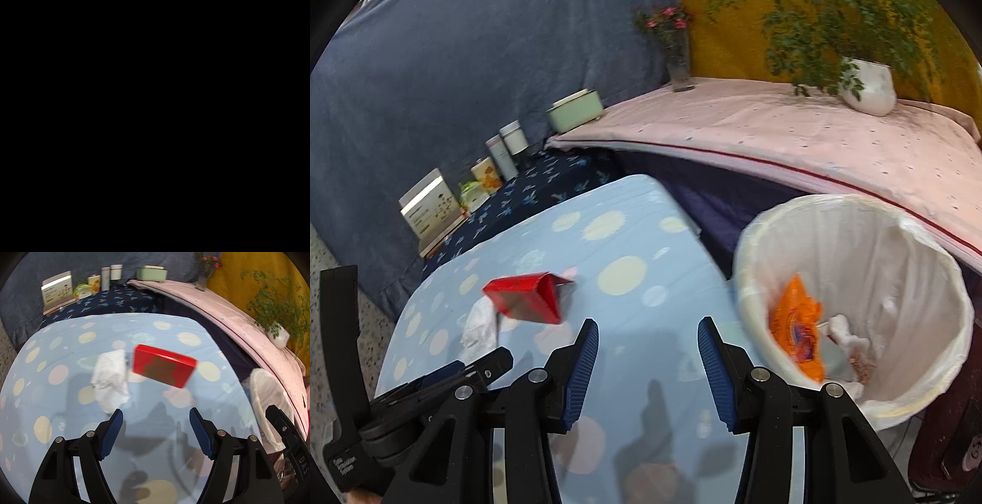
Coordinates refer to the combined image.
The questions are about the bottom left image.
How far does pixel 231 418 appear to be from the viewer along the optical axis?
17.1 cm

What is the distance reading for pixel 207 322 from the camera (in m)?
0.51

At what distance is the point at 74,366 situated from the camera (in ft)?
0.62

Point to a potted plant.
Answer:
(277,337)

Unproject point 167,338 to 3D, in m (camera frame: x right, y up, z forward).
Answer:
(0.029, 0.093, 0.273)

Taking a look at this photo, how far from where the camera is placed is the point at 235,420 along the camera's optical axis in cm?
16.9

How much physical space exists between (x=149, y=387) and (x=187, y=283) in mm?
1222

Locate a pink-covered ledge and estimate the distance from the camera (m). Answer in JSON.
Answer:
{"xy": [222, 308], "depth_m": 0.508}

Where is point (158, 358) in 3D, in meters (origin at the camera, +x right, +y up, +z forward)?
(0.004, 0.027, 0.163)

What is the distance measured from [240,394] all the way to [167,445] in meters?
0.18

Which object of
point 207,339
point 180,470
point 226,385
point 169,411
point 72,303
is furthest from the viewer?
point 72,303

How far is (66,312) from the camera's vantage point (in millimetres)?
393

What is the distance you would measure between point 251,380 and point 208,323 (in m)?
0.40

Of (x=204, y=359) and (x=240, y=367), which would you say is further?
(x=240, y=367)

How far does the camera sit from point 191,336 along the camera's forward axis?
0.30 m

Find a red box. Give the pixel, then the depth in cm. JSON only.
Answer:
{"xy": [164, 366], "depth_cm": 17.1}

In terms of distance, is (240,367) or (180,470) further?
(240,367)

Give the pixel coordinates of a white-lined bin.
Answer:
(265, 391)

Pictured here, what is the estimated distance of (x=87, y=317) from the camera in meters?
0.30

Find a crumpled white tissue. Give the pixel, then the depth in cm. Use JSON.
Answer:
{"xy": [112, 378], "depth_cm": 16.6}

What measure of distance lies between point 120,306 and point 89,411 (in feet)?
1.77

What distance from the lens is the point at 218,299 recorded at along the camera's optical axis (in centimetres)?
68.8
